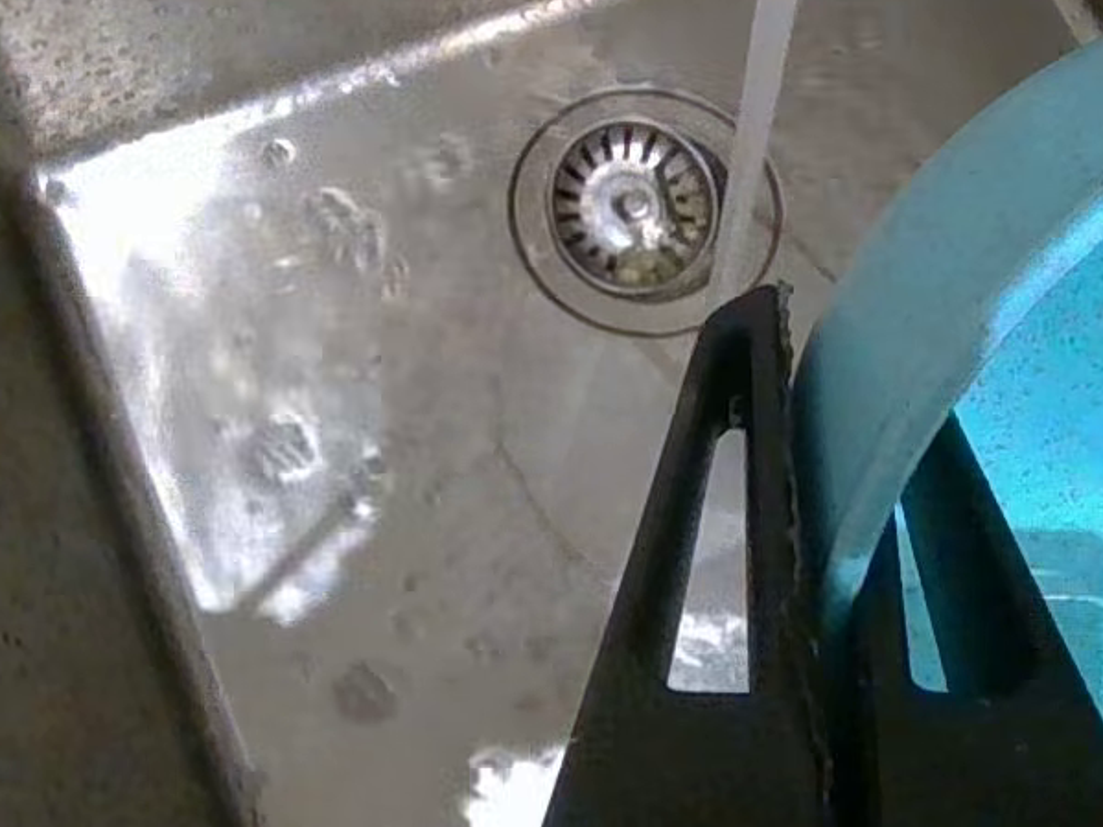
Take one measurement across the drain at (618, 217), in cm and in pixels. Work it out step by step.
Physical size ~ 10.7 cm
Edge pixels: (614, 331), (624, 90)
Size in the image = sqrt((624 - 614)**2 + (331 - 90)**2) = 241 px
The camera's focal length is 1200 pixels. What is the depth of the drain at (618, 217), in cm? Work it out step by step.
Depth = focal length * physical size / size in the image = 1200 * 10.7 / 241 = 53.3 cm
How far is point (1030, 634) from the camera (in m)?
0.090
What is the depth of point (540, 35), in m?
0.519
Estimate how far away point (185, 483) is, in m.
0.454
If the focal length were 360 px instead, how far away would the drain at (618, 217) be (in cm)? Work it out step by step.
Depth = focal length * physical size / size in the image = 360 * 10.7 / 241 = 16.0 cm
